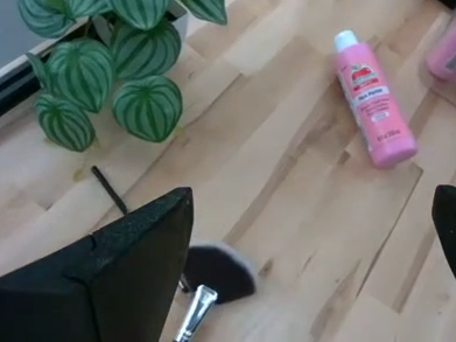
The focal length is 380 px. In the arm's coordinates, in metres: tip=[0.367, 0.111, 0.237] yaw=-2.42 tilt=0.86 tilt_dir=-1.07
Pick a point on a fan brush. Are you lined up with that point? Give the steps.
Fan brush: at (212, 277)
Going straight down, the gripper lands at: (223, 286)
Offset right in the image ~ -0.010 m
Offset up in the image ~ 0.007 m
Image right, in the arm's axes = (cos(yaw), sin(yaw)) = (cos(-2.42), sin(-2.42)) = (-0.751, -0.661)
Image up, in the arm's axes = (-sin(yaw), cos(yaw)) = (0.661, -0.751)
Move = offset right * image right + offset up * image up = -0.010 * (-0.751, -0.661) + 0.007 * (0.661, -0.751) = (0.012, 0.001) m
Goal = tip + move = (0.367, 0.111) + (0.012, 0.001) = (0.379, 0.112) m
Distance to move = sqrt(0.012**2 + 0.001**2) = 0.012 m
Lined up (within 0.02 m)? 0.012 < 0.02, so yes
